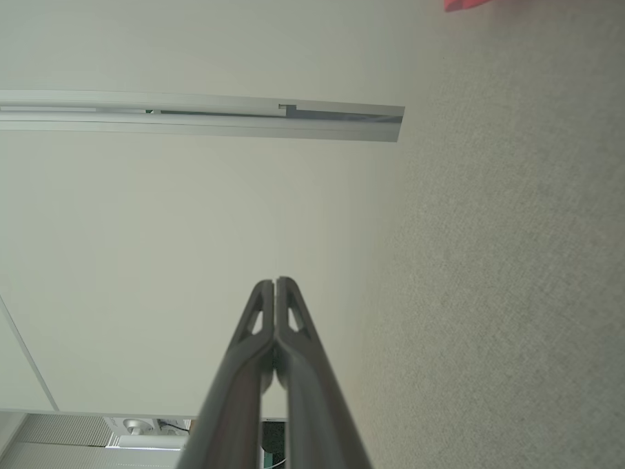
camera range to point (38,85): 594 millimeters.
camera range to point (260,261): 846 millimeters.
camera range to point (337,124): 717 millimeters.
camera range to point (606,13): 154 millimeters.
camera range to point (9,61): 563 millimeters.
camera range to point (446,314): 260 millimeters.
